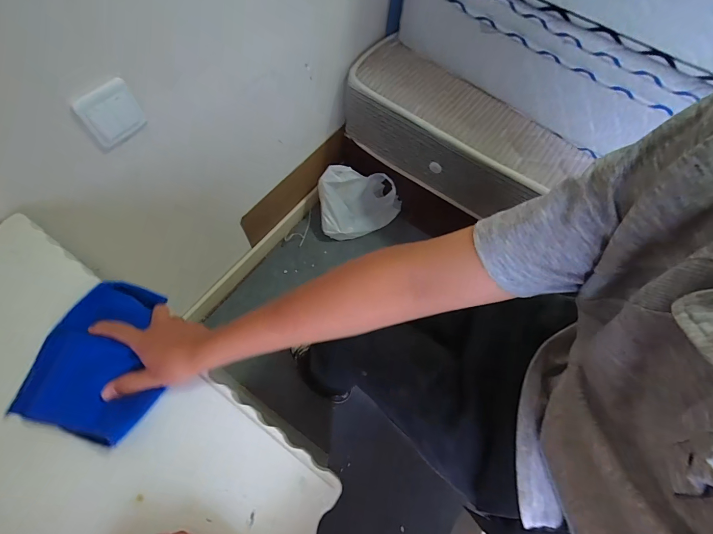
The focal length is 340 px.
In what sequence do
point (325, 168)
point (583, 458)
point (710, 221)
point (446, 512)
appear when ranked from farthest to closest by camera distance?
point (325, 168)
point (446, 512)
point (583, 458)
point (710, 221)

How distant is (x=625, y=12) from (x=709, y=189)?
76.3cm

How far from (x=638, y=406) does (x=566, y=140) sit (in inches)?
33.93

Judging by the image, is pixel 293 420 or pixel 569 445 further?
pixel 293 420

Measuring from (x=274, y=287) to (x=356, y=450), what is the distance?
1.828ft

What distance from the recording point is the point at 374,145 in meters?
1.082

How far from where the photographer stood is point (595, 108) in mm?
810

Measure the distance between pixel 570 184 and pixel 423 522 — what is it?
3.080ft

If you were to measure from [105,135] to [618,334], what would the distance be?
696 mm

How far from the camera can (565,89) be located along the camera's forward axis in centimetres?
82.6

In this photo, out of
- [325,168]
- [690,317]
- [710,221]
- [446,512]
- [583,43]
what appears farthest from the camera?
[325,168]

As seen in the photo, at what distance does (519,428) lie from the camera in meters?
0.393

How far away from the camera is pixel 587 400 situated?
301 mm

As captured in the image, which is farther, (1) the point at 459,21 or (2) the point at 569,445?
(1) the point at 459,21

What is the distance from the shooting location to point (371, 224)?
4.073 feet

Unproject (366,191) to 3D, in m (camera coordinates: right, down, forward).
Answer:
(0.035, -0.265, 1.183)

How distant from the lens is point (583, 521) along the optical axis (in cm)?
26.2

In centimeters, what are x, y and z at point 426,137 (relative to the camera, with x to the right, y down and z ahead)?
(19.3, -35.9, 93.5)

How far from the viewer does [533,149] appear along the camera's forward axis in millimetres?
879

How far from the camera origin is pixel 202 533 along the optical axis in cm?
34.5

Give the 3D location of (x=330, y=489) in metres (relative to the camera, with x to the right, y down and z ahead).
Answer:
(-0.029, 0.245, 0.371)

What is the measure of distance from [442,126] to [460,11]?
0.274 m

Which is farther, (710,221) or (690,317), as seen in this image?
(710,221)
